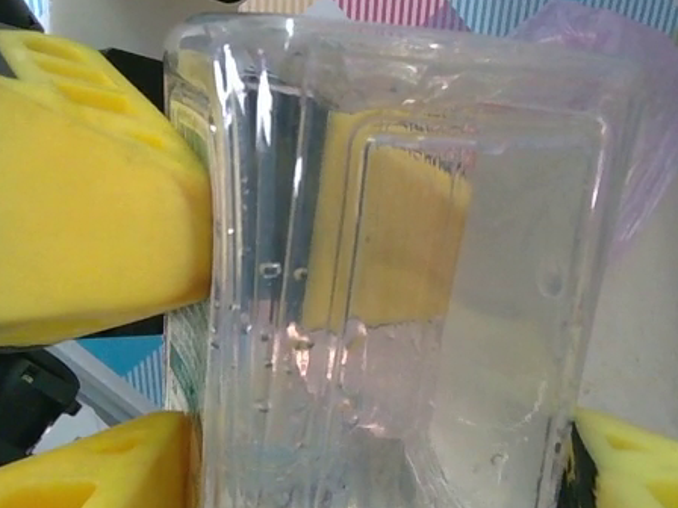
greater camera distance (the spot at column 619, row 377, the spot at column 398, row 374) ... the spot at column 619, row 377
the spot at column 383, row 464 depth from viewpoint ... 8.2 centimeters
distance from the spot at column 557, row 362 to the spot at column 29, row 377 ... 45.0 centimeters
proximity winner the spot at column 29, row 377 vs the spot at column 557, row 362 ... the spot at column 557, row 362
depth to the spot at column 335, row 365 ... 7.7 centimeters
